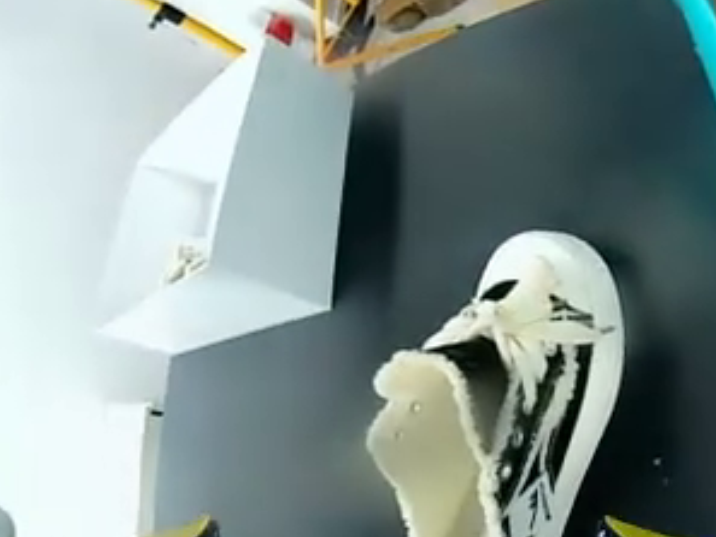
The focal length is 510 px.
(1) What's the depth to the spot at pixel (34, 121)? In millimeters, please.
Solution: 1418 mm.
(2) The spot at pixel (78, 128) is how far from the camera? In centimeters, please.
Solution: 152.9 cm.
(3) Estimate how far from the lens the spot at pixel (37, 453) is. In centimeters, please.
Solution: 125.0 cm.
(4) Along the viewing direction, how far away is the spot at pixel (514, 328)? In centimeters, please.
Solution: 25.8 cm.
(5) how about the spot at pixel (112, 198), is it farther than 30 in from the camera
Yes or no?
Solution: Yes.
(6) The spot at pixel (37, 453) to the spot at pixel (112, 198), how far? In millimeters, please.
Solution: 858 mm.
